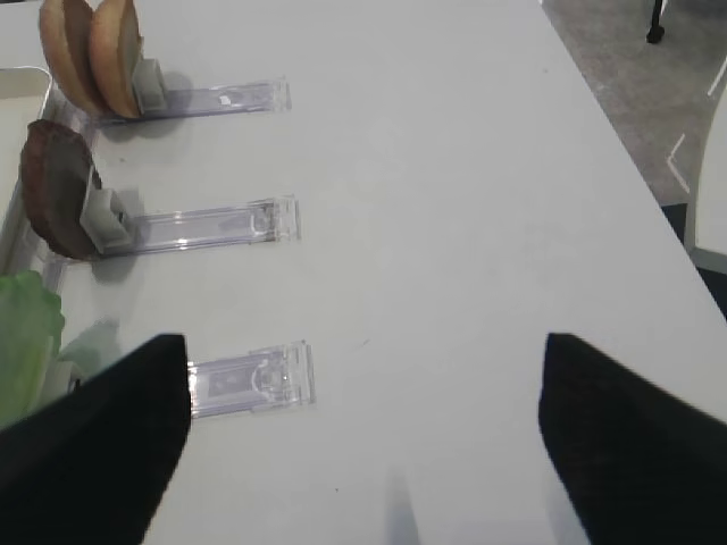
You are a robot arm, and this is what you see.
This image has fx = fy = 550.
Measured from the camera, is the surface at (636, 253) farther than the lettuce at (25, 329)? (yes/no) Yes
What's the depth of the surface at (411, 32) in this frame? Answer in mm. 567 millimetres
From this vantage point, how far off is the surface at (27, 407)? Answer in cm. 27.5 centimetres
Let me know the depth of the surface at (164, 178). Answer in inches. 17.4 inches
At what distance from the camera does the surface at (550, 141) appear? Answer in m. 0.468 metres
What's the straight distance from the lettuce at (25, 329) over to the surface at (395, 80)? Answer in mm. 367 millimetres
